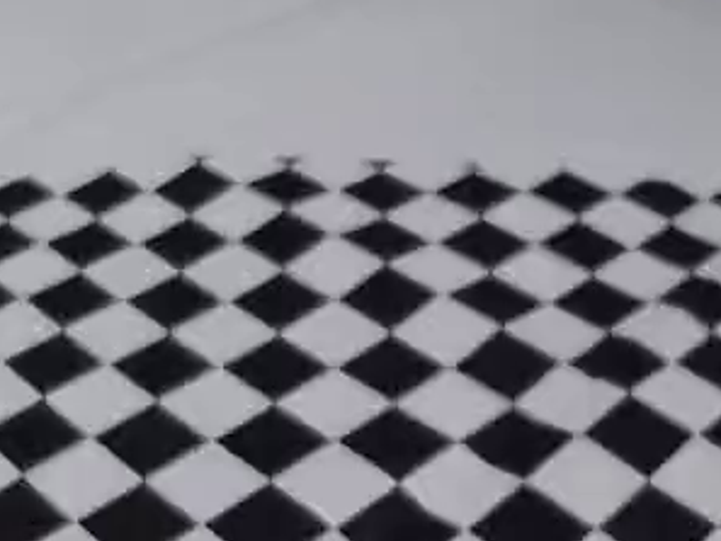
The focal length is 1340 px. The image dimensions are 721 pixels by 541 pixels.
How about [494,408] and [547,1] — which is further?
[547,1]

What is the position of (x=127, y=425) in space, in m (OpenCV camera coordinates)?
(-0.056, 0.036, 0.312)

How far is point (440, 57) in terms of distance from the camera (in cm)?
48.6

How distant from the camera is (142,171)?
1.358ft

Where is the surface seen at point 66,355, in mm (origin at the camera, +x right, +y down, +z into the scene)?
(-76, 21, 334)

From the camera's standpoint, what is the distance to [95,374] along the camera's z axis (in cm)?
32.8

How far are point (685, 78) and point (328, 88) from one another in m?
0.13

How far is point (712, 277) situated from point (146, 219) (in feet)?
0.54

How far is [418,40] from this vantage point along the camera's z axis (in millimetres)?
499

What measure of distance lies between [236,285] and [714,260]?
0.14m

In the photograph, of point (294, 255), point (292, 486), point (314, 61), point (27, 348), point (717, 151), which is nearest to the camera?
point (292, 486)

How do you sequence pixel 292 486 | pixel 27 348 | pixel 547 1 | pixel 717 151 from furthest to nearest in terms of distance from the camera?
1. pixel 547 1
2. pixel 717 151
3. pixel 27 348
4. pixel 292 486

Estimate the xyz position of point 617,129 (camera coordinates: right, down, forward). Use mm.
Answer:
(86, -48, 442)

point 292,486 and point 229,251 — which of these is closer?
point 292,486

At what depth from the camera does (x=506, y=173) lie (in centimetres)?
41.3

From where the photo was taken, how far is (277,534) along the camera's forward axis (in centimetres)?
28.3

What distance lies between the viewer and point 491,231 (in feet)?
1.26

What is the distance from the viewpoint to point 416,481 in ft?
0.98

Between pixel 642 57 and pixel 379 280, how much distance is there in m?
0.18

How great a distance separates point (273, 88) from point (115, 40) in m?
0.08

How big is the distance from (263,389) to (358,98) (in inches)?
6.28

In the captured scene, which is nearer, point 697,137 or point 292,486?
point 292,486

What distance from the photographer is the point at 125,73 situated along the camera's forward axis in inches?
18.57
